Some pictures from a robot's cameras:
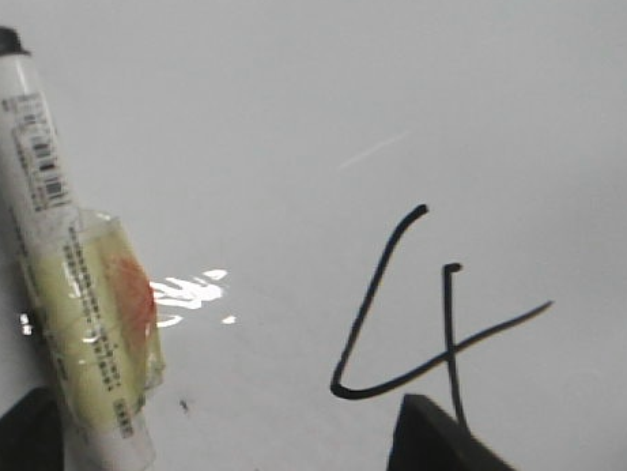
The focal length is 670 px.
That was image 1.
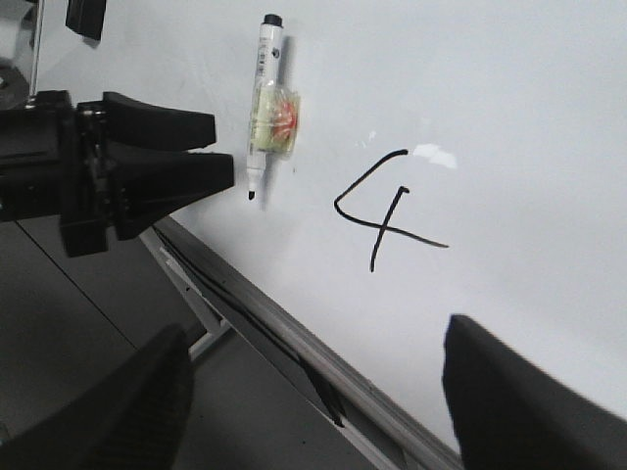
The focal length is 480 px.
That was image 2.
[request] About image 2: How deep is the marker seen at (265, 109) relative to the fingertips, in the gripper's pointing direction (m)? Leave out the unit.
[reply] 0.252
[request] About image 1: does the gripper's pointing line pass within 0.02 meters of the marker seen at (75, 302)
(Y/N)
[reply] N
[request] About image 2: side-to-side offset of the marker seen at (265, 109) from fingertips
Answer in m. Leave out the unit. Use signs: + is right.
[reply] -0.034
